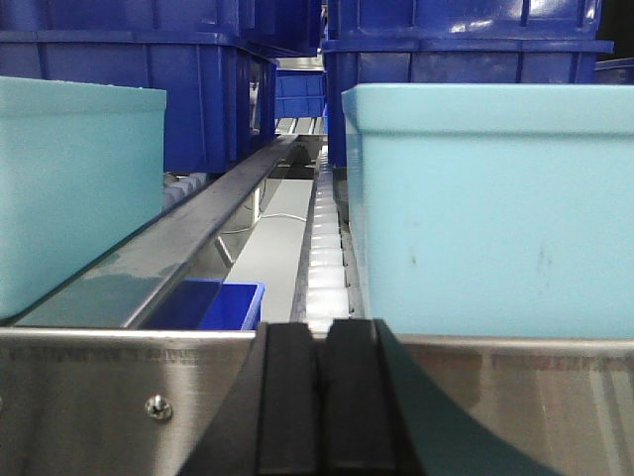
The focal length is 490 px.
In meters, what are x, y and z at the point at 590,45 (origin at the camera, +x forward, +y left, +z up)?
(0.601, -0.333, 0.214)

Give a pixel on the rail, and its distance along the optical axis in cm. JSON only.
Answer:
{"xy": [119, 397], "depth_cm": 19.3}

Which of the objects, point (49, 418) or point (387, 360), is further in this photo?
point (49, 418)

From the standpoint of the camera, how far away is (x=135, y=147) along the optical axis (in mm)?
381

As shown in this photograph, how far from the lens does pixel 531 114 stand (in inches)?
7.95

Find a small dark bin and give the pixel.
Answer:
(214, 302)

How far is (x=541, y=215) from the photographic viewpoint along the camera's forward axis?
0.714ft

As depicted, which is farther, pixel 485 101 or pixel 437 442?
pixel 485 101

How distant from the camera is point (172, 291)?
263mm

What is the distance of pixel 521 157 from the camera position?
21.1cm

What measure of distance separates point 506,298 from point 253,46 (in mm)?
518

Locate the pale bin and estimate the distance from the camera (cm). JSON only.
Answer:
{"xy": [74, 189], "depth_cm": 29.4}

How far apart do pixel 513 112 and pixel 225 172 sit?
0.481m

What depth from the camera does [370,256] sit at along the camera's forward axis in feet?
0.757

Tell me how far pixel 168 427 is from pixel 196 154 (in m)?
0.472

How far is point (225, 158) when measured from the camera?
0.639m

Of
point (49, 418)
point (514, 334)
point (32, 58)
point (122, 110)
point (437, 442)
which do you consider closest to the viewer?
point (437, 442)

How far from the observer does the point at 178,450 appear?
19.6 centimetres

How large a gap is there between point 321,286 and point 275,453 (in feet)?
0.799

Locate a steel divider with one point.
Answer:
[189, 242]

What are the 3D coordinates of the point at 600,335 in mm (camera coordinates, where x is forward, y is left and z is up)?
(237, -136, -55)
